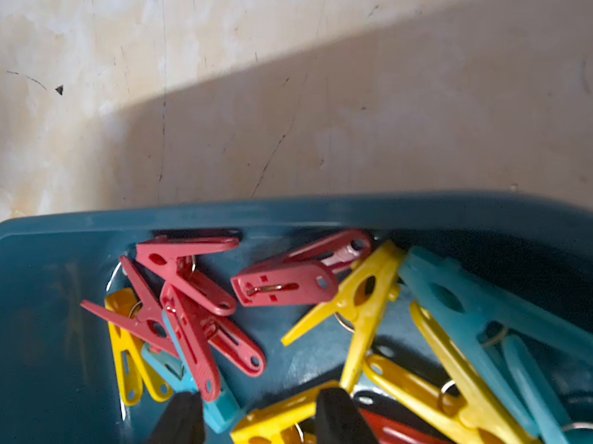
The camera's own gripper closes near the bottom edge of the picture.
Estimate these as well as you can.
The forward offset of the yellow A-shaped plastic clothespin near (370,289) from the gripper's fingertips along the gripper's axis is 5 centimeters.
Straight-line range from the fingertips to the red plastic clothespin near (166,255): 10 centimeters.
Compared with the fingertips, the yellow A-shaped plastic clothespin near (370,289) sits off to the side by 4 centimeters to the right.
